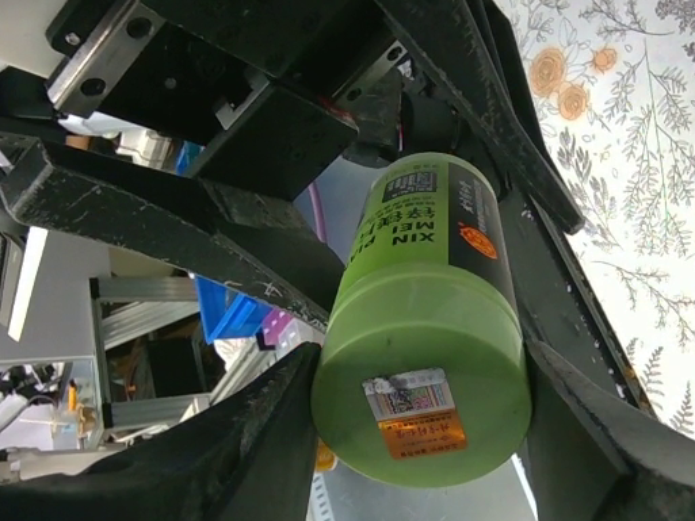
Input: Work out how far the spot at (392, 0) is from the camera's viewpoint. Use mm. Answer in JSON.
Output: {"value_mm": 137}
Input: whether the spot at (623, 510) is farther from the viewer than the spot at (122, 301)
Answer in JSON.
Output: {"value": false}
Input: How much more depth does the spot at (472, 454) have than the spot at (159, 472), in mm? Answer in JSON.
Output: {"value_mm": 60}
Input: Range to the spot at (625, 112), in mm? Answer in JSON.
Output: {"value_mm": 410}
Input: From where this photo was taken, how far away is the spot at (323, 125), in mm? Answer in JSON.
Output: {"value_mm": 195}
